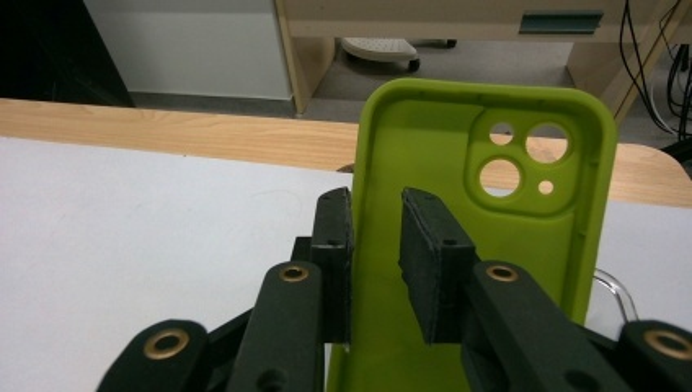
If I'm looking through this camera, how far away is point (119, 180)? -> I'd say 28.4 cm.
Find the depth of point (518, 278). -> Looks like 6.6 cm.
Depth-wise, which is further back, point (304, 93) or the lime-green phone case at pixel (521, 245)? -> Looks like point (304, 93).
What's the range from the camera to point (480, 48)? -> I'd say 188.9 cm.
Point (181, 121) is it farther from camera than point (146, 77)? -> no
